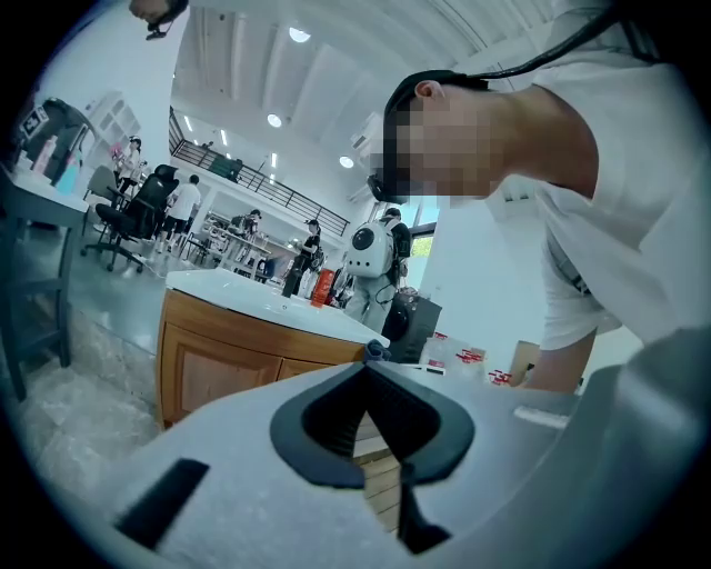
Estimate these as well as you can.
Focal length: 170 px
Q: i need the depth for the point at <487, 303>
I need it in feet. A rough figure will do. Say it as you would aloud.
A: Six feet.
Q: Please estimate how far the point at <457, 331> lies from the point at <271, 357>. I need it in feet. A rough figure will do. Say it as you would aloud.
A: Eight feet.
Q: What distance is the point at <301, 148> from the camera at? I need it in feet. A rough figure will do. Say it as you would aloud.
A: Seventeen feet.
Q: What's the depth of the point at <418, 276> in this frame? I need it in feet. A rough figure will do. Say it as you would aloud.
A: Twelve feet.
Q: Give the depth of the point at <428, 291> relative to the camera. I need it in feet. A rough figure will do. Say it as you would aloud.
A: Nine feet.
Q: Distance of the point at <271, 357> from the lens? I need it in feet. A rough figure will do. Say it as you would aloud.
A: One foot.
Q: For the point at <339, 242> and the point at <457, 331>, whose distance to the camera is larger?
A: The point at <339, 242>.
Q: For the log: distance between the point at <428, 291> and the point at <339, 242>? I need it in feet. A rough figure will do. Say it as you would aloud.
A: Sixteen feet.
